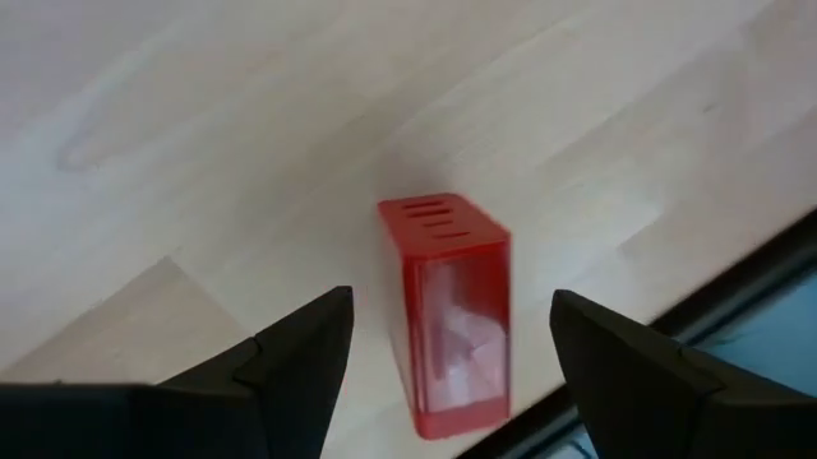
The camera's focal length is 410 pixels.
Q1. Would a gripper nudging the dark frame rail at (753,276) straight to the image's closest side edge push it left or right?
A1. Right.

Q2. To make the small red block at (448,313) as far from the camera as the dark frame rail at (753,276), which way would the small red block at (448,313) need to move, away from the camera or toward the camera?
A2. Away from the camera.

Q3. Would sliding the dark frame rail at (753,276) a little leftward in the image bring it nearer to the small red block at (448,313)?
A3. Yes.

